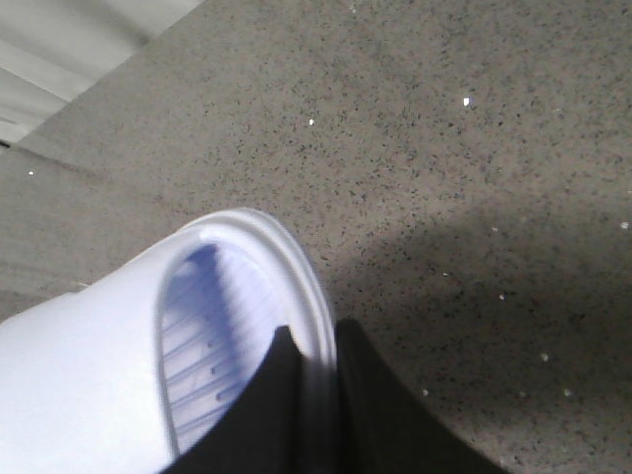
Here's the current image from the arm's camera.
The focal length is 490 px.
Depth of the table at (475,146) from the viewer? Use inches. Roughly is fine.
11 inches.
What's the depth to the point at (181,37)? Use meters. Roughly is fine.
0.58 meters.
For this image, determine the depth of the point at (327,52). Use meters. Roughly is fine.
0.40 meters.
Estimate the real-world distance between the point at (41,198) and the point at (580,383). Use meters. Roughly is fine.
0.74 meters.
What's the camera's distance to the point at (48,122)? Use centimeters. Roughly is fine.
80 centimeters.
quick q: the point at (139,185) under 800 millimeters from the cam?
Yes.
